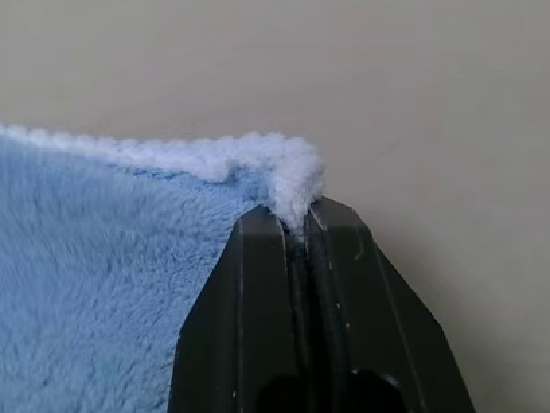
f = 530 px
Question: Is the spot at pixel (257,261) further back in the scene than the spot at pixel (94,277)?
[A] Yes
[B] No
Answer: B

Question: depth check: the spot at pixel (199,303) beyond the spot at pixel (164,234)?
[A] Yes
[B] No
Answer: B

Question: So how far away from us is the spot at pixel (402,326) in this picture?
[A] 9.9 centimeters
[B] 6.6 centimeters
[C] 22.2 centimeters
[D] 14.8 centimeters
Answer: B

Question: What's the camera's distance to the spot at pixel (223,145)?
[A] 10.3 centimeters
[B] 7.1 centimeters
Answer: A

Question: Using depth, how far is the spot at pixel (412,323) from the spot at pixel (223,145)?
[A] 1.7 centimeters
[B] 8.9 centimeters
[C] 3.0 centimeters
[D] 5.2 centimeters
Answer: D

